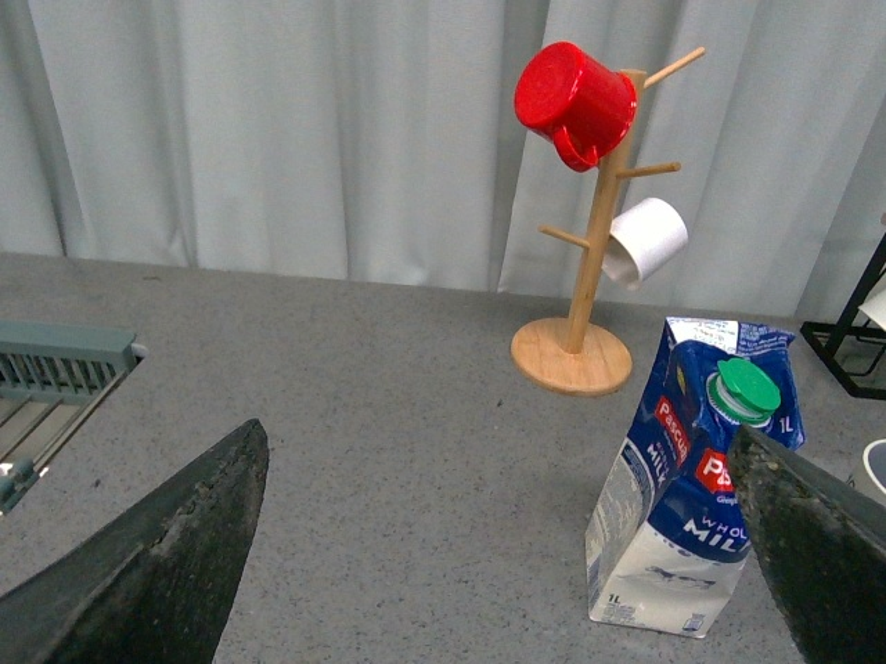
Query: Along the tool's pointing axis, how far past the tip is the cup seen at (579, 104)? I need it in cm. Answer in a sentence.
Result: Only counting the approach direction, the cup seen at (579, 104) is forward of the fingertip plane by 35.2 cm.
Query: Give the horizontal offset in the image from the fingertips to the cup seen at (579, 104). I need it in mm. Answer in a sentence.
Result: Laterally, the cup seen at (579, 104) lies away from the gripper tips by 90 mm to the right.
